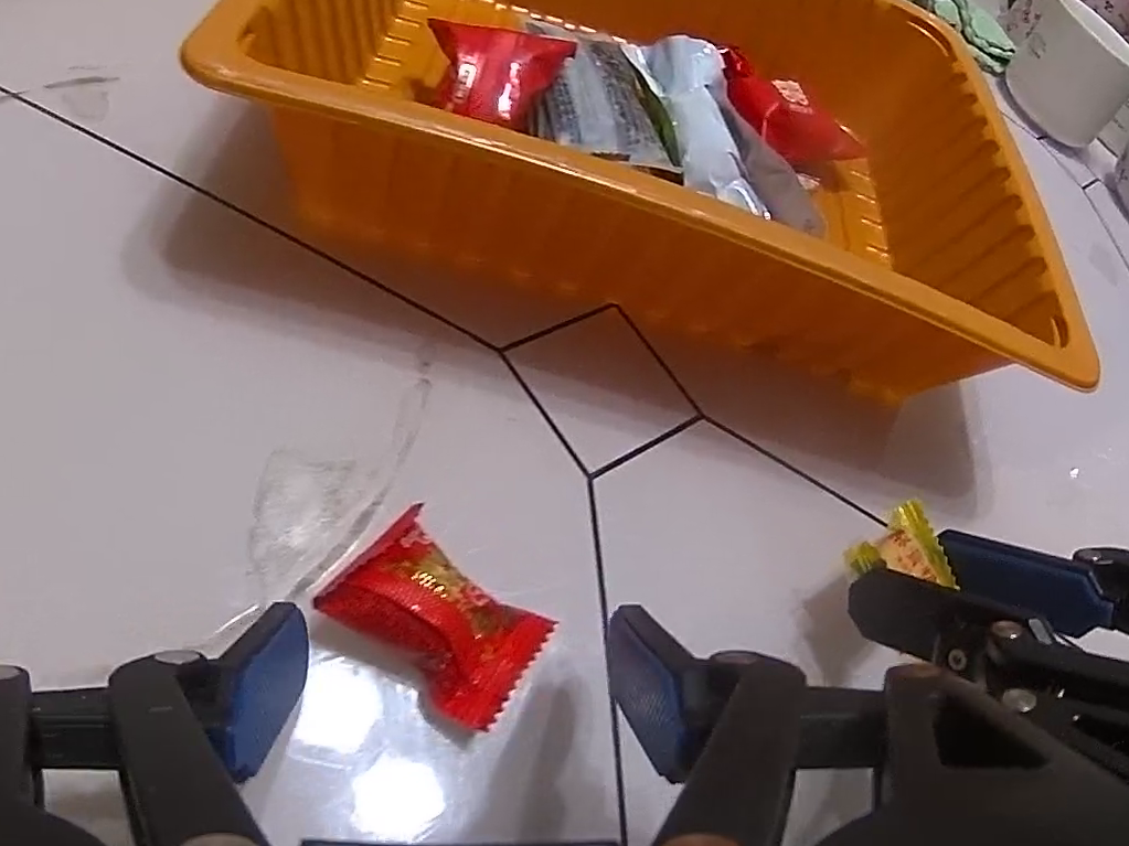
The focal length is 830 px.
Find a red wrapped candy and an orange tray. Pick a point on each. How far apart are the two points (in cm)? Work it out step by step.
Red wrapped candy: pixel (434, 643), depth ~ 16.8 cm
Orange tray: pixel (371, 195), depth ~ 22.4 cm
Gap in the image plane ~ 11.1 cm
Depth gap = 22.4 - 16.8 = 5.6 cm
Distance = sqrt(gap in the image plane**2 + depth gap**2) = sqrt(11.1**2 + 5.6**2) = 12.4 cm
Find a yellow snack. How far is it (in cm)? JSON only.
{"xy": [903, 547], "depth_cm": 19.4}
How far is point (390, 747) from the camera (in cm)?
17.3
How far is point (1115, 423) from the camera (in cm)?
29.1
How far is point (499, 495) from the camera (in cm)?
21.1
